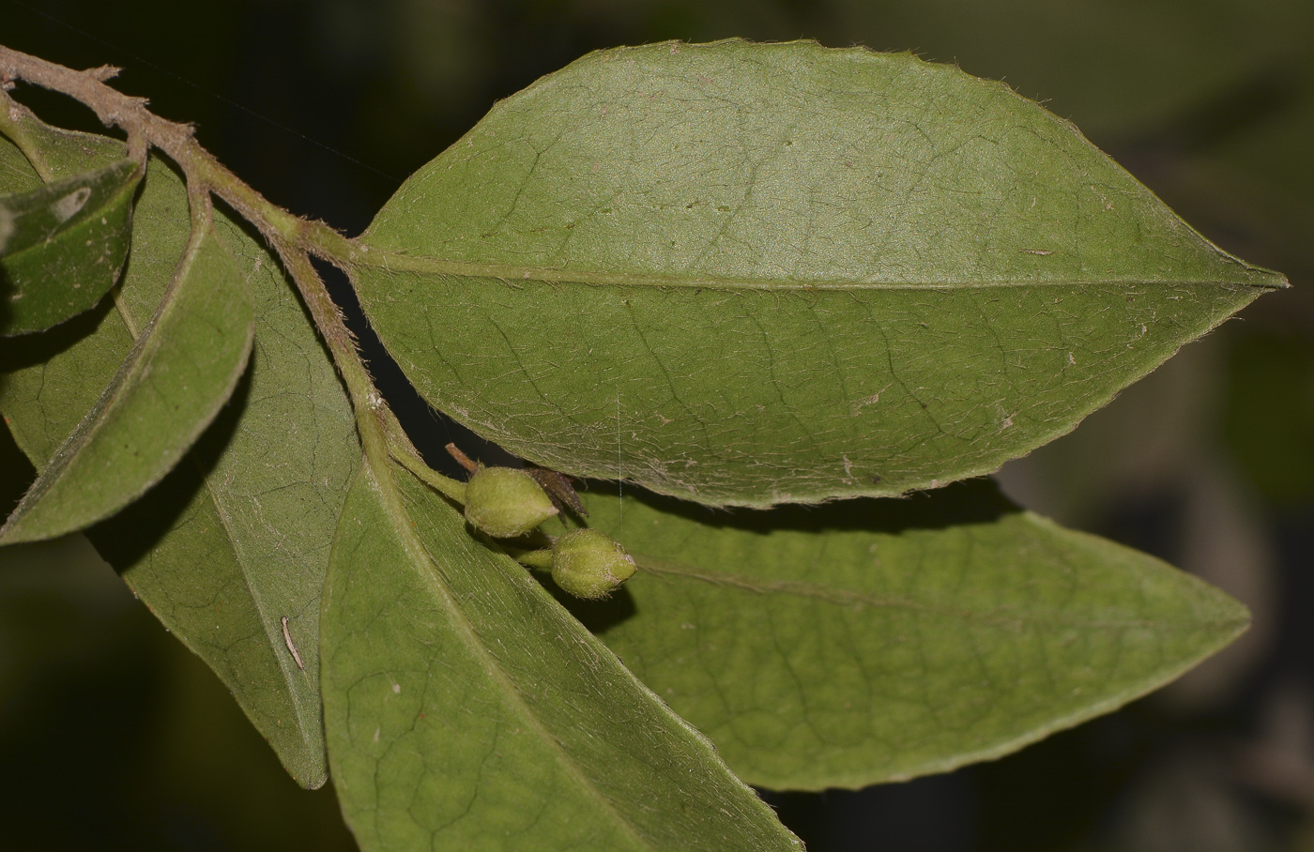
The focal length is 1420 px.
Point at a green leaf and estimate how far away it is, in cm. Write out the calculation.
Position in the image: (781, 272)
Endpoints: (354, 259), (1280, 279)
Size in pixels = √((1280 - 354)² + (279 - 259)²) = 926 px
Real size ≈ 5.6 cm
Depth = focal length · real size / size in pixels = 1420 · 5.6 / 926 = 8.6 cm
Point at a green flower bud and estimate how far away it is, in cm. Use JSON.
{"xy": [506, 502], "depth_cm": 8.3}
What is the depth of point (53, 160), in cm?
8.9
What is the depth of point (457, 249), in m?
0.088
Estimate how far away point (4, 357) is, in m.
0.089
